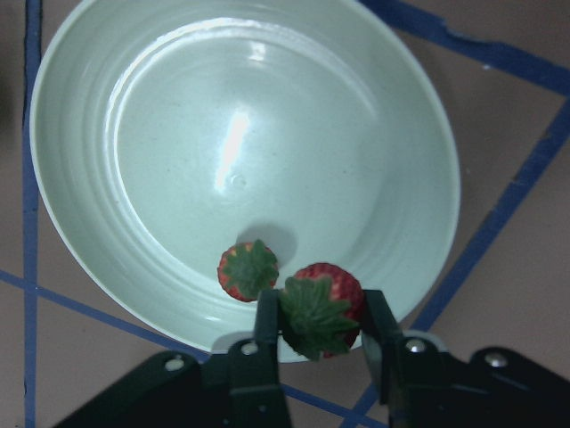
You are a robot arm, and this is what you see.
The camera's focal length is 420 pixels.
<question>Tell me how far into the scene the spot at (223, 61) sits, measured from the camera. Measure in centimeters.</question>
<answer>18.0 cm</answer>
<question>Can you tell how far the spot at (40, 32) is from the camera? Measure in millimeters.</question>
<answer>197 mm</answer>
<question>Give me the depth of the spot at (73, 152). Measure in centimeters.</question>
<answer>20.4 cm</answer>
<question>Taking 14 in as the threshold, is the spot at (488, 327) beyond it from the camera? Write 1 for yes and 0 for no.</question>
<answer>0</answer>
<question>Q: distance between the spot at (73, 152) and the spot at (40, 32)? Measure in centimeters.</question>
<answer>5.8 cm</answer>
